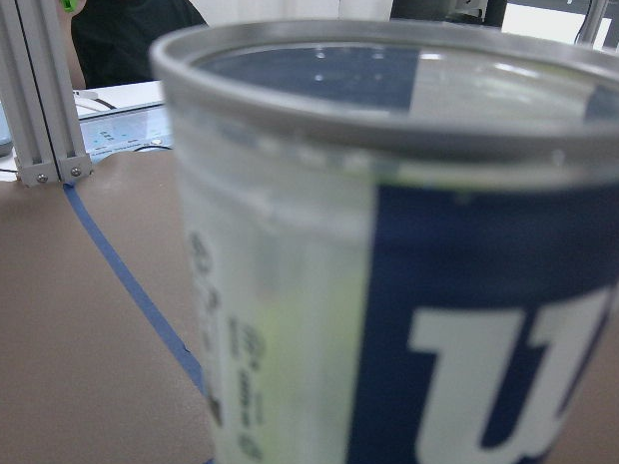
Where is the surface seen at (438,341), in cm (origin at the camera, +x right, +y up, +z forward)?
(3.5, -3.0, 12.6)

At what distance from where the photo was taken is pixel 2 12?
40.1 cm

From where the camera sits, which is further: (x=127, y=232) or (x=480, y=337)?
(x=127, y=232)

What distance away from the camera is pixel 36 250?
0.392 m

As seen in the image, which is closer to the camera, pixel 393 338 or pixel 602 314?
pixel 393 338

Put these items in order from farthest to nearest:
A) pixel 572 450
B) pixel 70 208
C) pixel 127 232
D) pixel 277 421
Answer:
pixel 70 208, pixel 127 232, pixel 572 450, pixel 277 421

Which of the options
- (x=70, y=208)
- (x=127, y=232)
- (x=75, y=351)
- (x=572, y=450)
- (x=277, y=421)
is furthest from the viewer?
(x=70, y=208)

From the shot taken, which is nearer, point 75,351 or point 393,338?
point 393,338

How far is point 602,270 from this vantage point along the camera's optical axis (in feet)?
0.499

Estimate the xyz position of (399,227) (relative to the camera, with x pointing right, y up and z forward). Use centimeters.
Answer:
(2.3, 0.1, 11.7)

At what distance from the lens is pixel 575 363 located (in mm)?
188

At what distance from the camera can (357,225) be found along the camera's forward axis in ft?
0.386

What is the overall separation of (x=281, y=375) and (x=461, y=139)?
97 mm

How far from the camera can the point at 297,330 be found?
175 mm

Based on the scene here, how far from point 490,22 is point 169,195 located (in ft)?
2.802

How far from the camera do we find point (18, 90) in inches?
17.03

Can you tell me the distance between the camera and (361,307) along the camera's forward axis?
121 mm

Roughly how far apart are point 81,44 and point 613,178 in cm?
137.5

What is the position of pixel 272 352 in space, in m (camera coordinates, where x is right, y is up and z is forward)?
(-0.012, -0.039, 0.151)

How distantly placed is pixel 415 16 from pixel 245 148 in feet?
2.974

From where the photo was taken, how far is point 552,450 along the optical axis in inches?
10.00

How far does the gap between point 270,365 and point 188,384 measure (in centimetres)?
16.5

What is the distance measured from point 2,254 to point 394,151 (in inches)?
15.19
